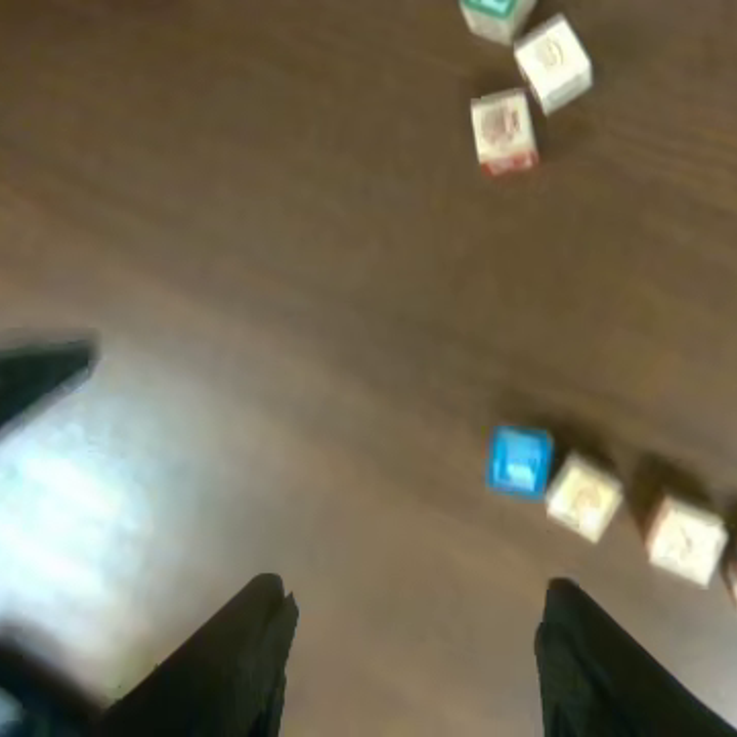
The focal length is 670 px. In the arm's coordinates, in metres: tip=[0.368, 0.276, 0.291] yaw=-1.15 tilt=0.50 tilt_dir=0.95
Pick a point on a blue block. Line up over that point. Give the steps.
Blue block: pixel (523, 461)
Spot straight below the gripper: (549, 425)
Error right in the picture ≈ -0.010 m
Error up in the picture ≈ -0.015 m
Picture right, in the arm's axes = (cos(yaw), sin(yaw)) = (cos(-1.15), sin(-1.15)) = (0.408, -0.913)
Picture up, in the arm's axes = (-sin(yaw), cos(yaw)) = (0.913, 0.408)
Move = error right × picture right + error up × picture up = -0.010 × (0.408, -0.913) + (-0.015) × (0.913, 0.408) = (-0.018, 0.003) m
Target = tip + move = (0.368, 0.276) + (-0.018, 0.003) = (0.350, 0.279) m
Length of the move = √((-0.018)² + 0.003²) = 0.018 m
Already lined up (within 0.02 m)? 0.018 < 0.02, so yes
